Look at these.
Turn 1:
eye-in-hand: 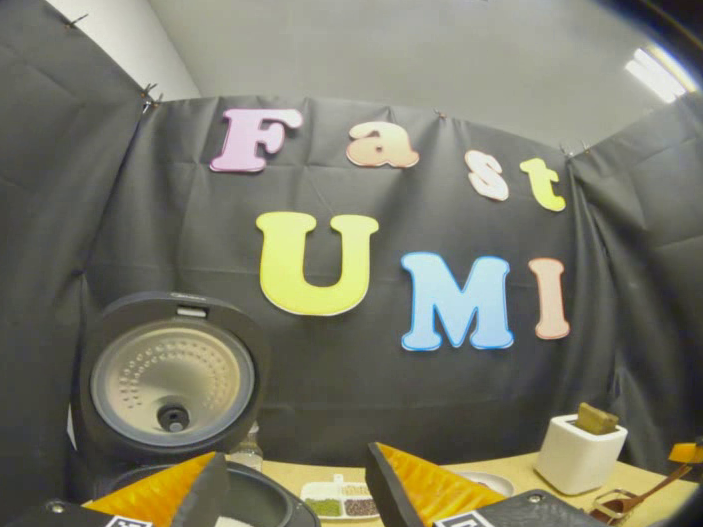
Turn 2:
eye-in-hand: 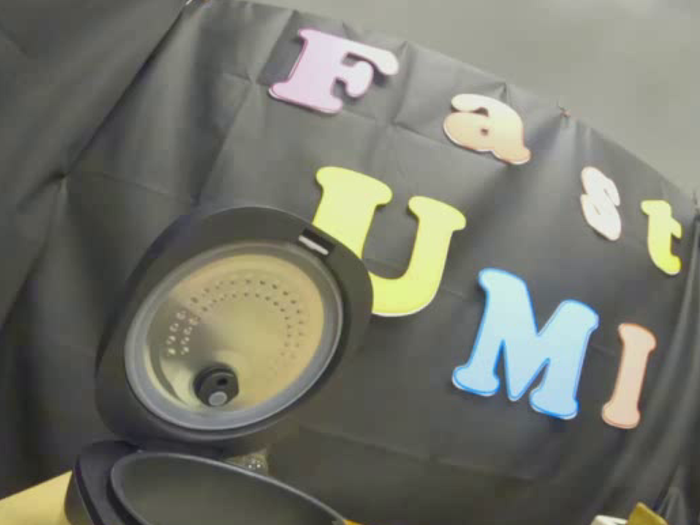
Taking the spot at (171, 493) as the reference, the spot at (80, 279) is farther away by 17.5 inches.
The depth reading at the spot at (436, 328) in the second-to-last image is 35.7 inches.
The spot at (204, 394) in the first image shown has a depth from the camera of 14.6 inches.
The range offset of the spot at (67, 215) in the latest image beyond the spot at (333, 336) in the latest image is 13.2 inches.
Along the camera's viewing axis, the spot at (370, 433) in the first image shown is 30.6 inches out.
